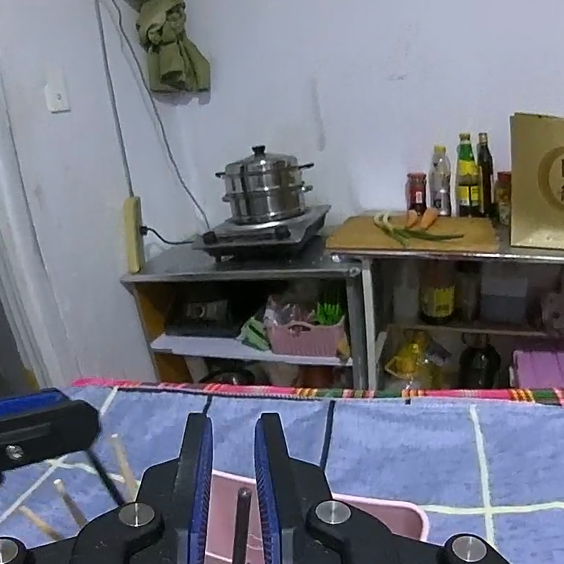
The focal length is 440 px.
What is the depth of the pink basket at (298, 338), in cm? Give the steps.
Real size ≈ 21.9 cm
Opposite edges: (270, 342), (345, 337)
Size in the image = √((345 - 270)² + (342 - 337)²) = 75 px
Depth = focal length × real size / size in the image = 440 × 21.9 / 75 = 128.5 cm
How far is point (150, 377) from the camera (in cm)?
154.6
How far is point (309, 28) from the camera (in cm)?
125.9
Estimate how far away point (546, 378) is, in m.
1.016
